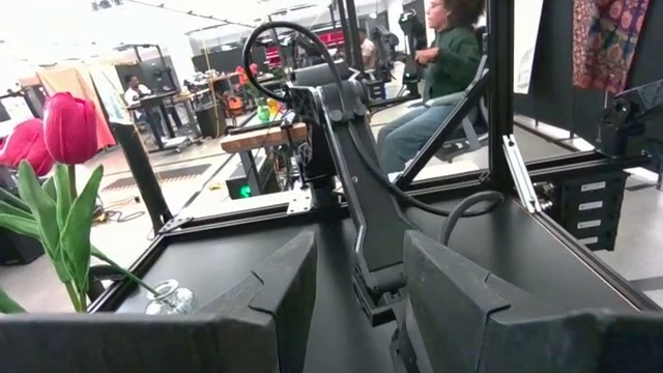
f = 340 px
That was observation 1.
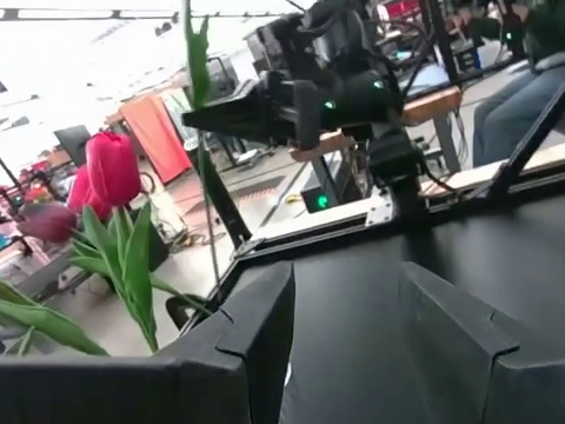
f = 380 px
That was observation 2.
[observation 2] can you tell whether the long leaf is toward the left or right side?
left
